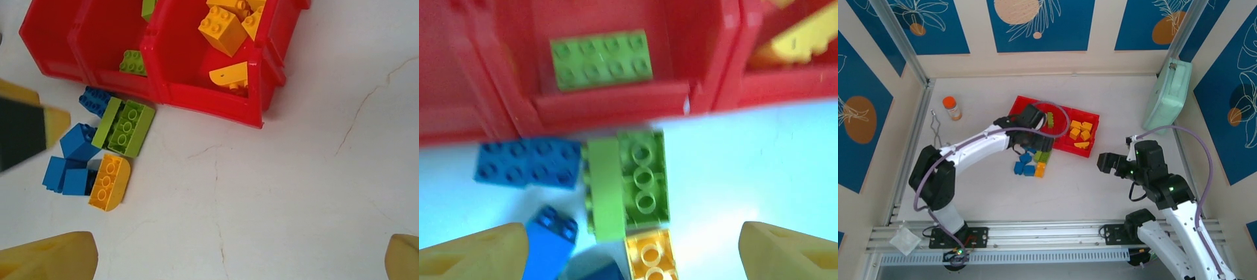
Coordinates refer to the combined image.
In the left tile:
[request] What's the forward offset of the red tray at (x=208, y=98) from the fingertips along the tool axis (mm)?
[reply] 205 mm
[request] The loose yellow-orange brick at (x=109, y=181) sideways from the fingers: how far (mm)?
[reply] 154 mm left
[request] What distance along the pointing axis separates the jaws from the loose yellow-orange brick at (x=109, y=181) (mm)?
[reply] 216 mm
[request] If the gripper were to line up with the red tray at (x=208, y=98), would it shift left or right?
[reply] Left
